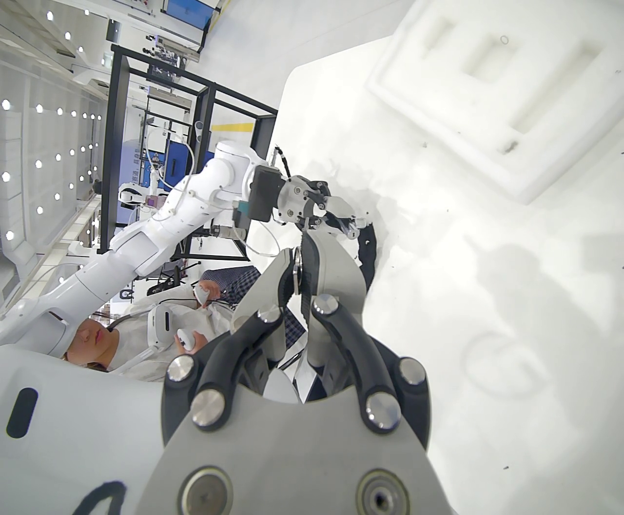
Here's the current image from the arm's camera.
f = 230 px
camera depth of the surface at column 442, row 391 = 29.6 centimeters
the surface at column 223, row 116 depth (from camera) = 339.4 centimeters
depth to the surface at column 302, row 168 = 59.2 centimeters
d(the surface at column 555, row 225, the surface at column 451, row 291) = 13.1 centimeters
